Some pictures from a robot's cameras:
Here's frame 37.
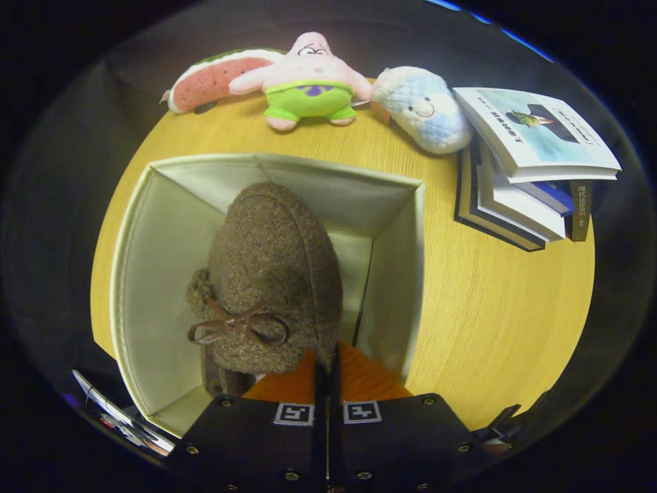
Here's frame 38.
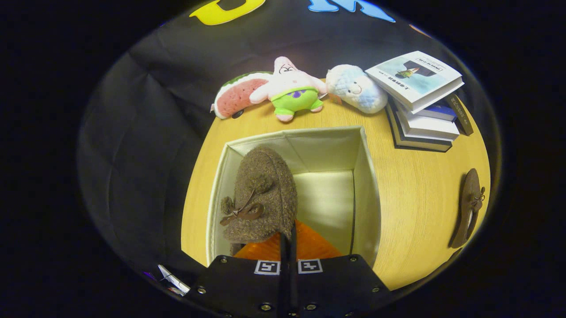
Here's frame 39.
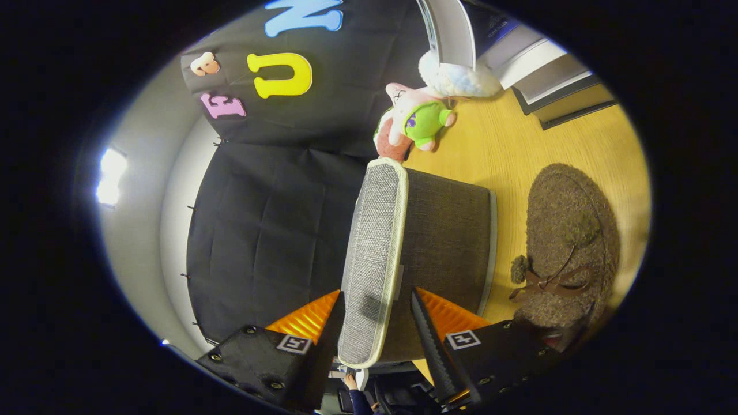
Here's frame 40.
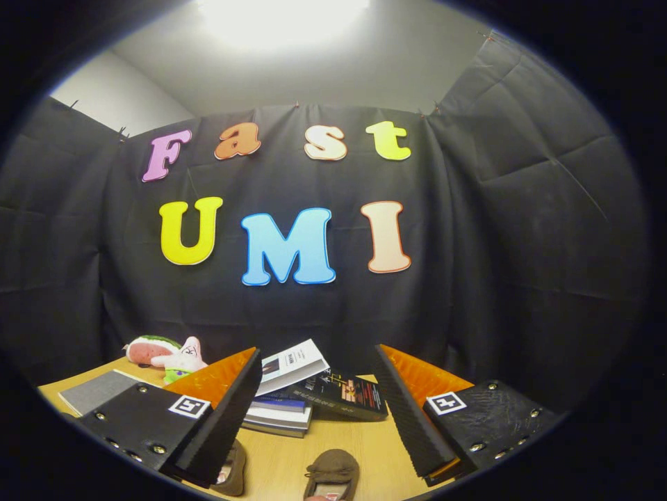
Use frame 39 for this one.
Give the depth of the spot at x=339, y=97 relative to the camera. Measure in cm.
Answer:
approximately 62.8 centimetres
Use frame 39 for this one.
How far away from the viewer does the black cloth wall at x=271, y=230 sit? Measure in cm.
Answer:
approximately 103.6 centimetres
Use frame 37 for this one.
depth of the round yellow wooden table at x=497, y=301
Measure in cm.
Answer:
approximately 25.5 centimetres
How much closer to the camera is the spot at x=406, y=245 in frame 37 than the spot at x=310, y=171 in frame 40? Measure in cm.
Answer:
79.2 centimetres
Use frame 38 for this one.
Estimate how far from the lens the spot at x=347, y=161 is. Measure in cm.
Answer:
approximately 23.7 centimetres
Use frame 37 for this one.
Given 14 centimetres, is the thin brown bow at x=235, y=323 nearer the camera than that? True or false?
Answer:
true
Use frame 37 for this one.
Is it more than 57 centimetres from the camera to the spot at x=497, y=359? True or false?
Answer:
false
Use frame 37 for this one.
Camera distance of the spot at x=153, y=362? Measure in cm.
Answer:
approximately 12.5 centimetres
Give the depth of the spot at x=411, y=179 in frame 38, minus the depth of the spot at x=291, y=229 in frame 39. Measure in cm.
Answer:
-82.4 centimetres
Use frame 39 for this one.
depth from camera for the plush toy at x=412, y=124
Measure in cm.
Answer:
approximately 36.1 centimetres
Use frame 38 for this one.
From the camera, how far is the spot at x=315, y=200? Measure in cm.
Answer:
approximately 28.3 centimetres
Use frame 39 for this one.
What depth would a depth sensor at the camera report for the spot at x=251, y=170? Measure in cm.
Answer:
approximately 111.7 centimetres
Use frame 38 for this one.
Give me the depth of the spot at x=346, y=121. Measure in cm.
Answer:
approximately 34.4 centimetres
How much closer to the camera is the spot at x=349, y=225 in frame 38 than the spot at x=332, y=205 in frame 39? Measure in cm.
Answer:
87.4 centimetres
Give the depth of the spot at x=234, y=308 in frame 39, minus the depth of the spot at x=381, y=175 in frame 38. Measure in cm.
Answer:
59.3 centimetres
